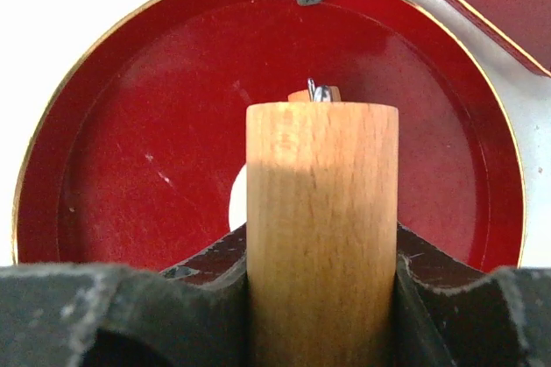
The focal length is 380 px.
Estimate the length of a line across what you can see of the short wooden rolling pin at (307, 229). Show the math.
Physical size ≈ 3.2 cm
Edges: (247, 229), (395, 229)
Apparent size = 395 − 247 = 148 px
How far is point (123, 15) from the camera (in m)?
0.217
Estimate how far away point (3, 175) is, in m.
0.203
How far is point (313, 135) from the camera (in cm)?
7.4
